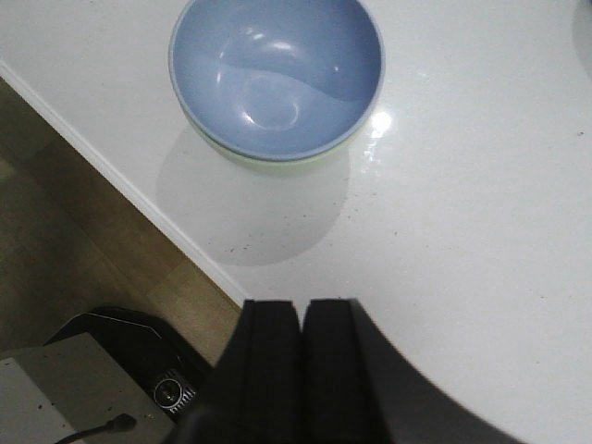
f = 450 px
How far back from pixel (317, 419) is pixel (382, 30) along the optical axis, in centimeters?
Estimated 31.3 cm.
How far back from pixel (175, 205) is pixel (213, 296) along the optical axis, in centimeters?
Estimated 81.4 cm.
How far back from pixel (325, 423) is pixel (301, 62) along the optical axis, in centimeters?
Estimated 26.6 cm.
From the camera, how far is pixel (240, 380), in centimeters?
8.0 cm, roughly.
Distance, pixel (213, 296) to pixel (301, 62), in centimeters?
My estimate is 89.0 cm.
